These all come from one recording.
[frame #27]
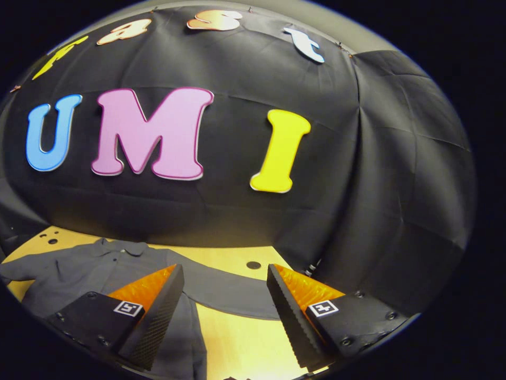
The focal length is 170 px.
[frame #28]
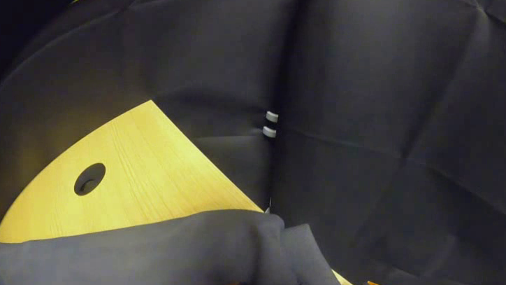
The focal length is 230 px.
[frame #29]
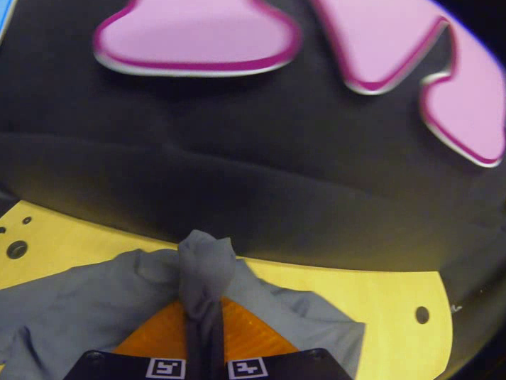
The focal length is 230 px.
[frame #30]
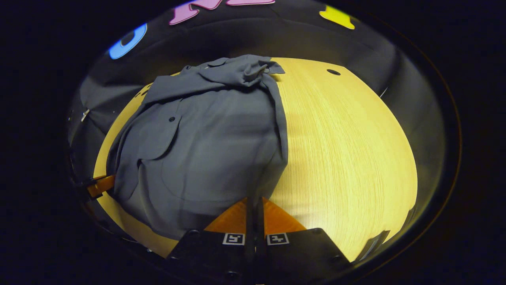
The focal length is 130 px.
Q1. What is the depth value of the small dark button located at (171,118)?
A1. 22.8 cm.

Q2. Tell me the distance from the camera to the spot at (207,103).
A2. 25.0 cm.

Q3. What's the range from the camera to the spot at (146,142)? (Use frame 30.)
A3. 20.2 cm.

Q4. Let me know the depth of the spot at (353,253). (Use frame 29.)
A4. 32.2 cm.

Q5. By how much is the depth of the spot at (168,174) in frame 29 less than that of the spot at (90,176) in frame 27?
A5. 14.4 cm.

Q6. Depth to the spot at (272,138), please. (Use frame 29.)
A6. 15.9 cm.

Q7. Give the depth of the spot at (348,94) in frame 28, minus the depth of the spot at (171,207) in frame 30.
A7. 21.5 cm.

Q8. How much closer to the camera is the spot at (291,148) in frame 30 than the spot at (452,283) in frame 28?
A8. 12.9 cm.

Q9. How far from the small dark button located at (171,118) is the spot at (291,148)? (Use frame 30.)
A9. 24.9 cm.

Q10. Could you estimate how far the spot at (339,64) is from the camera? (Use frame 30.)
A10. 37.4 cm.

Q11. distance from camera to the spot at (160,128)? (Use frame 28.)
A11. 29.5 cm.

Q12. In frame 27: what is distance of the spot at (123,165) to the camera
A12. 38.5 cm.

